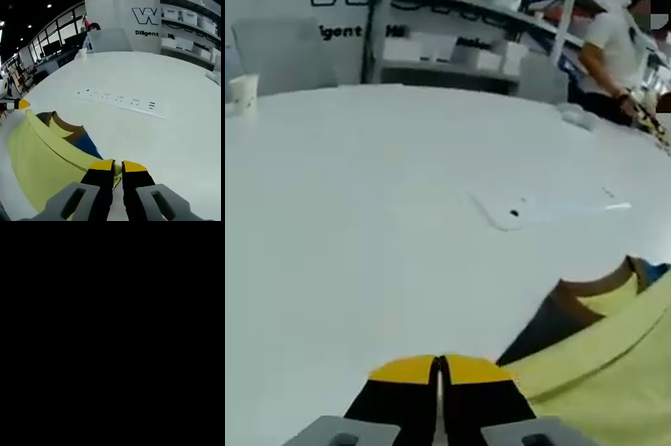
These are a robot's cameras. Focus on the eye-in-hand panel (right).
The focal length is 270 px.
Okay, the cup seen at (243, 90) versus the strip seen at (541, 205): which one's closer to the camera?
the strip
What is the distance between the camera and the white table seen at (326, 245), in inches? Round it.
8 inches
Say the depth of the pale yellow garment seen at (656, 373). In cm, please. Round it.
14 centimeters
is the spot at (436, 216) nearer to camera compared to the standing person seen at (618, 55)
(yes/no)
yes
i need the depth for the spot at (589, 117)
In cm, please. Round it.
76 centimeters
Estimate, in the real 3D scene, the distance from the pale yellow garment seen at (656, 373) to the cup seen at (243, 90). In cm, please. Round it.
75 centimeters
